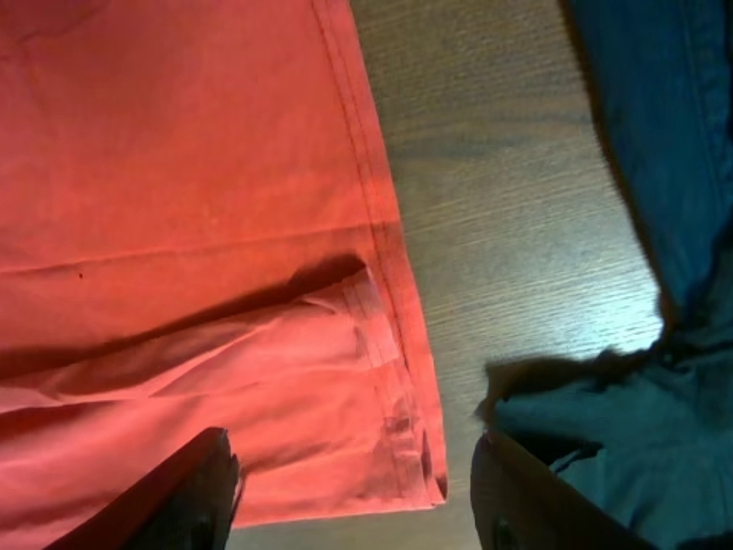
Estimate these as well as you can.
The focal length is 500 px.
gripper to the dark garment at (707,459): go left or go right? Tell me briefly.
My answer: right.
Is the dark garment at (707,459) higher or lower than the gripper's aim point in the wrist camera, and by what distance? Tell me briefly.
The dark garment at (707,459) is 12.8 centimetres down.
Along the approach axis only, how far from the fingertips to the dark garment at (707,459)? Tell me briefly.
Close to 12.7 centimetres.
